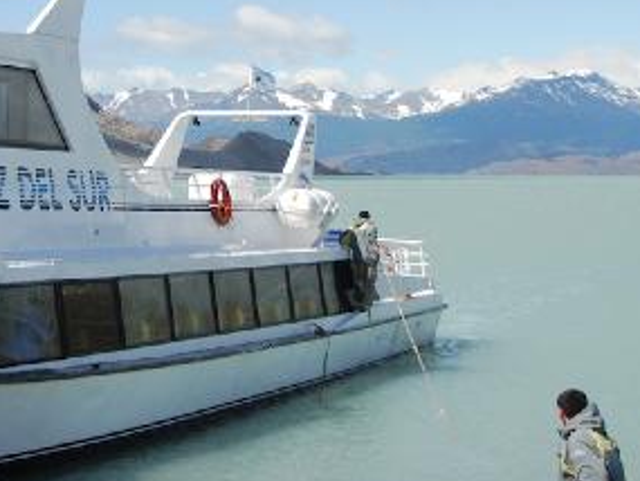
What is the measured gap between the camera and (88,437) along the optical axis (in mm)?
15101

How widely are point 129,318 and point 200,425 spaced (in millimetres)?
2665

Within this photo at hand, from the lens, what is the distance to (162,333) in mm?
16602

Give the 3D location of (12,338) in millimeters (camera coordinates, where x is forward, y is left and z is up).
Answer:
(13570, 3040, -977)

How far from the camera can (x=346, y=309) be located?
22612 millimetres

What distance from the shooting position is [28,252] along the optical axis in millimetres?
14595

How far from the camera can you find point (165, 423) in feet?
55.1

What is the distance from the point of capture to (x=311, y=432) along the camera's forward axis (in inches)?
734

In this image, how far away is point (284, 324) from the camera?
2014cm

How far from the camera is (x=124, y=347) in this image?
1564 centimetres

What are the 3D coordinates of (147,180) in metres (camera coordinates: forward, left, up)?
(19.34, 2.42, 0.83)

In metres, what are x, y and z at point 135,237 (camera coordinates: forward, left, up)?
(17.24, 2.30, 0.04)

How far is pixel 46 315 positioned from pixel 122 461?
2.31 meters

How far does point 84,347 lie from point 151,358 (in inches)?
52.1

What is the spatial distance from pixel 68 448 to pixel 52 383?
1.10 metres

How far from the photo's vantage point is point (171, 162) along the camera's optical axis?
23464 millimetres

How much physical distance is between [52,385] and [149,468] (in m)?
2.01

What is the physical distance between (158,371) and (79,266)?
194cm
